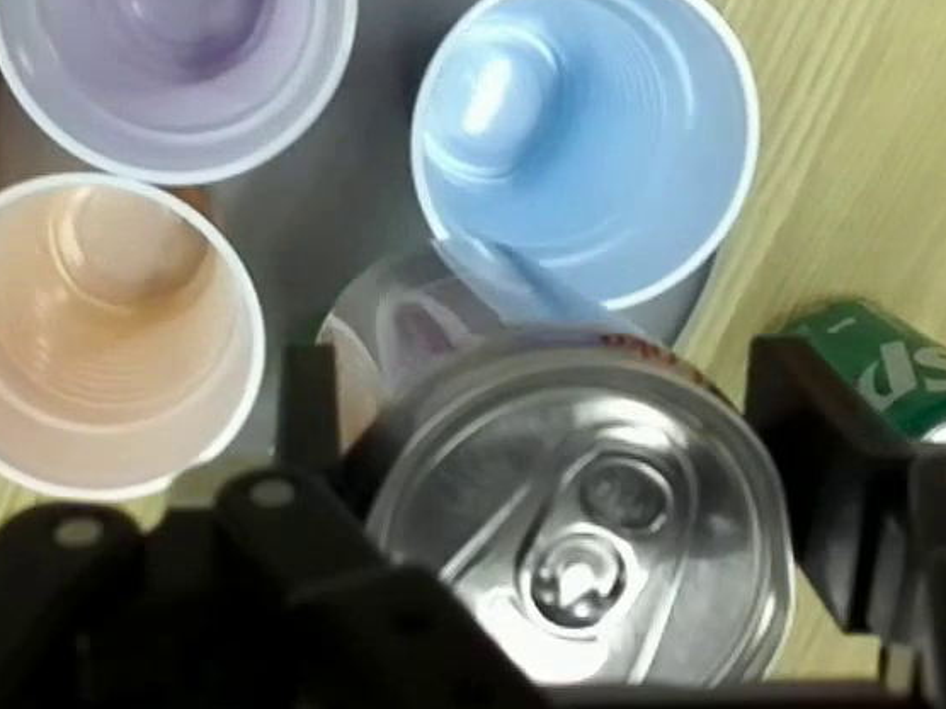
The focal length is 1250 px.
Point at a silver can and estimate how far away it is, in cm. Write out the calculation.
Position in the image: (569, 473)
Opposite edges: (435, 370), (772, 663)
Apparent span = √((772 − 435)² + (663 − 370)²) = 447 px
Actual span ≈ 5.3 cm
Distance from the camera = focal length × actual span / apparent span = 1250 × 5.3 / 447 = 14.8 cm
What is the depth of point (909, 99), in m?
0.449
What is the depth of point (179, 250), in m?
0.441
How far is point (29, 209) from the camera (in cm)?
36.9
